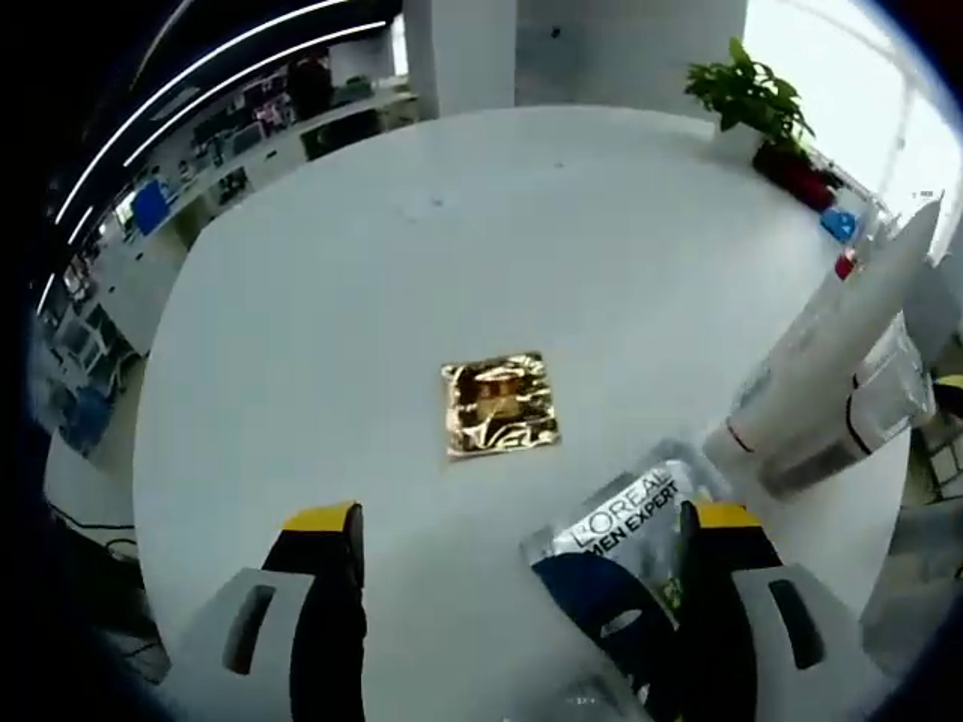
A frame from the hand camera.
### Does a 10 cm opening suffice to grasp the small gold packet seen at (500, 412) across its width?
yes

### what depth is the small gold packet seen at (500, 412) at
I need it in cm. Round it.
18

